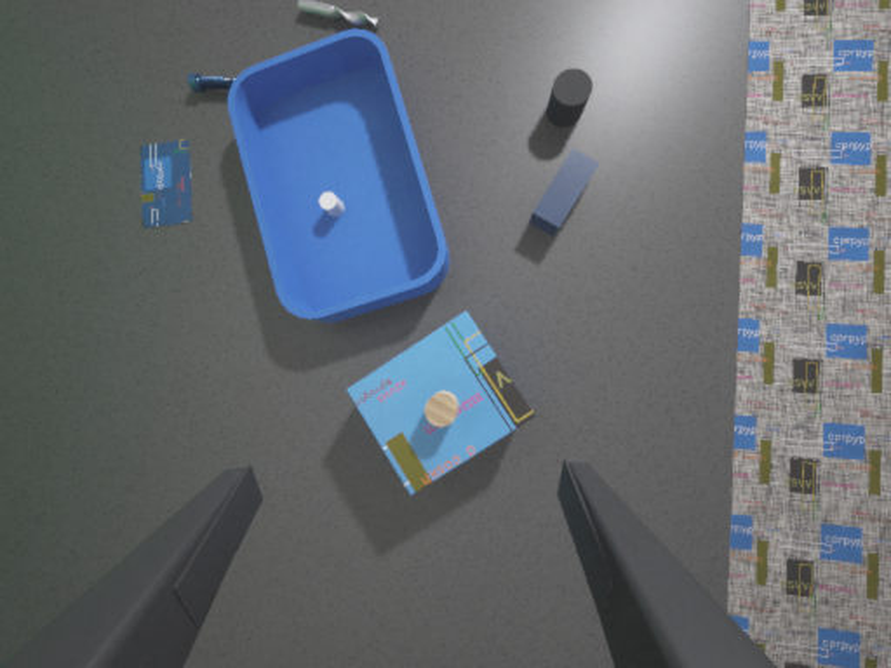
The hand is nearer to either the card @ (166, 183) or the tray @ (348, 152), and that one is the tray.
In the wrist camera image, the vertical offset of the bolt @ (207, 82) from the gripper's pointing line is 144 millimeters up.
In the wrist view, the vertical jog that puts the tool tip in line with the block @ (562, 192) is 53 millimeters up.
